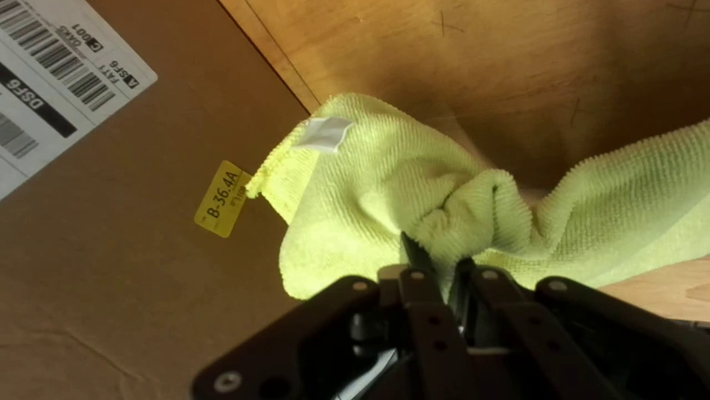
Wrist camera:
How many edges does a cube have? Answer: Twelve edges
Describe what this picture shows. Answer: A black gripper is pinching a yellow-green cloth over a wooden surface, next to a brown cardboard surface with printed labels on it.
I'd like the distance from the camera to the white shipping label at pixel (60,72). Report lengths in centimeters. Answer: 20.7
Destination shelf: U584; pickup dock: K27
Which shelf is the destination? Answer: The destination shelf is U584.
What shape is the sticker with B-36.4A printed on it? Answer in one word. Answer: Rectangular
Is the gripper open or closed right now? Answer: Closed on something
